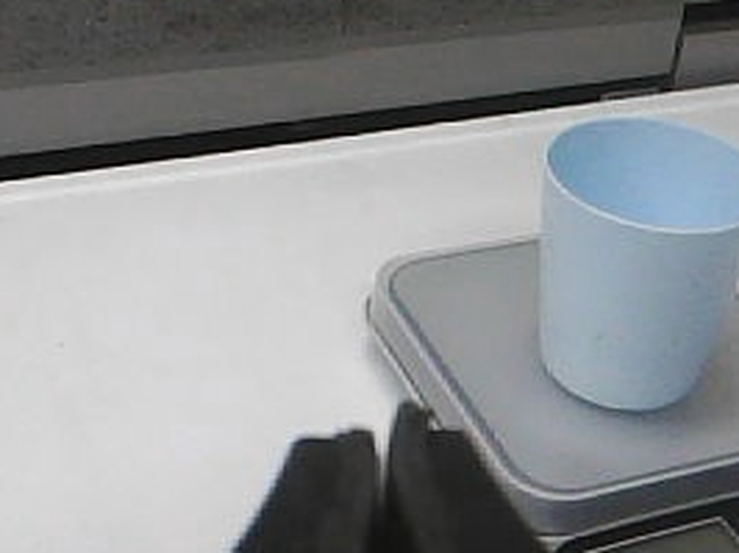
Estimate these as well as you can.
Q1. Estimate the physical length of the cup from the picture. Answer in cm. A rough figure will do. Return JSON.
A1. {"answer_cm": 10}

Q2. I'm about to grab the cup. How wide is it? Answer in cm. A rough figure will do. Return JSON.
A2. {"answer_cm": 7}

